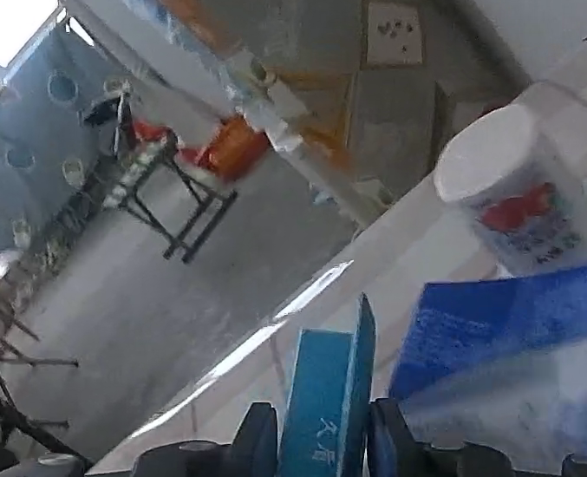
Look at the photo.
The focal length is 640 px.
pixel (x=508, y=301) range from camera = 0.196m
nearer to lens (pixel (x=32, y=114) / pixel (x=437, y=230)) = pixel (x=437, y=230)
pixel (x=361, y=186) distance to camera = 0.652m
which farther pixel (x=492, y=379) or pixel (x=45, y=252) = pixel (x=45, y=252)
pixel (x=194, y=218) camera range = 2.160m
